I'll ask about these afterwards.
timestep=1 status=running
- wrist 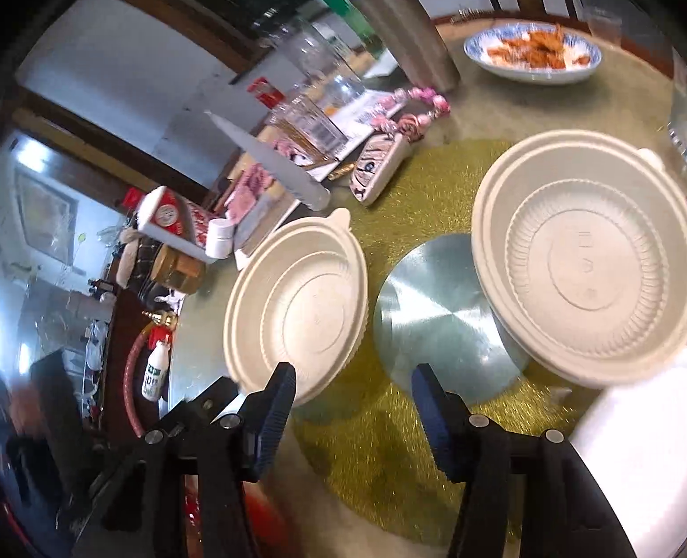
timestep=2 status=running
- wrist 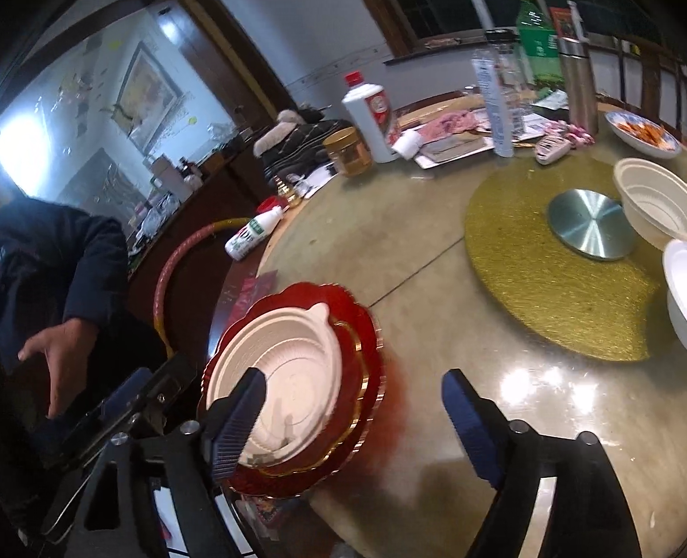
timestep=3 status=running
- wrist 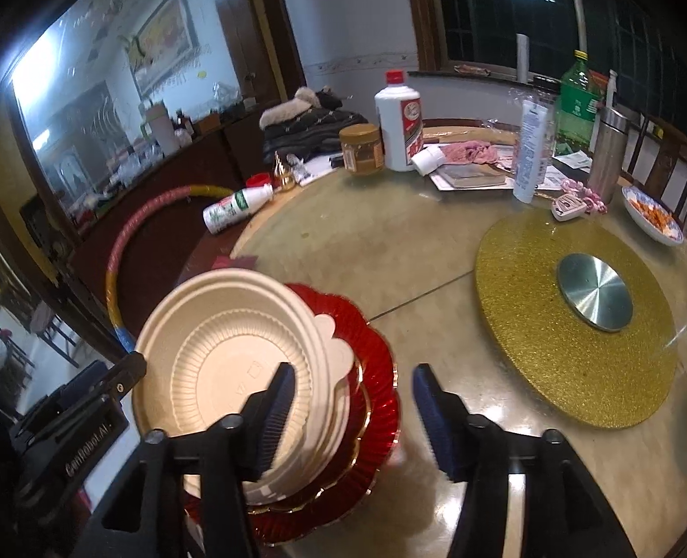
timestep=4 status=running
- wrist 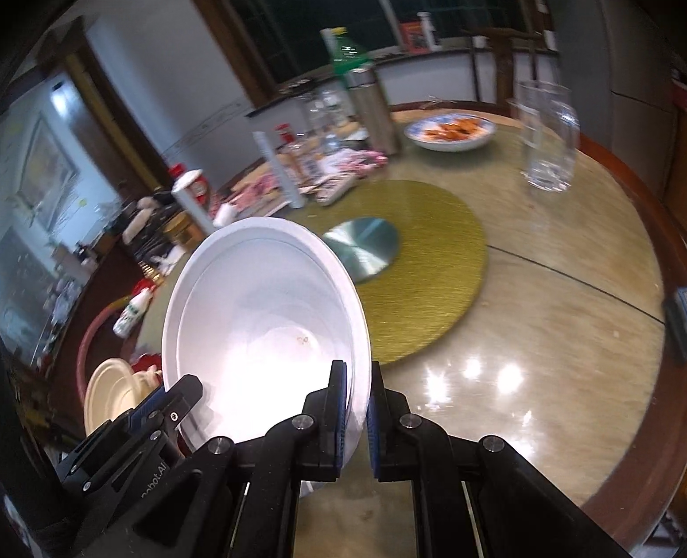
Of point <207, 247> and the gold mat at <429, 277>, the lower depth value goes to point <207, 247>.
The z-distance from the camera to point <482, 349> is 0.240 m.
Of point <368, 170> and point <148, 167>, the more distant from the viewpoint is point <148, 167>.
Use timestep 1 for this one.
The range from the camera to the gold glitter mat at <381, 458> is 0.162 m.
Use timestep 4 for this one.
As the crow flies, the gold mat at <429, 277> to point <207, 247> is 0.228 m.
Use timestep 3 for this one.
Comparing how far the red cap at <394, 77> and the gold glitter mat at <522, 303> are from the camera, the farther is the red cap.
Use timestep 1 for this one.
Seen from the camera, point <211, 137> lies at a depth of 1.406 m.
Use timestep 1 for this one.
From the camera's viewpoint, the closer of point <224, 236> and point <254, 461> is point <254, 461>.
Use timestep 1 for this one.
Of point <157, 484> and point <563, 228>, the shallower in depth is point <157, 484>.
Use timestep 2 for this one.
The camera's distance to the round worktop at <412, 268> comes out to 0.329 m.
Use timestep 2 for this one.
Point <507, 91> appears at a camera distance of 0.319 m.
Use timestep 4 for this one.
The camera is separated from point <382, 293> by 0.304 m.
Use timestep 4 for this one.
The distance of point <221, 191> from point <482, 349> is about 0.926 m.
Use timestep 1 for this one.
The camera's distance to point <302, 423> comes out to 0.212 m.
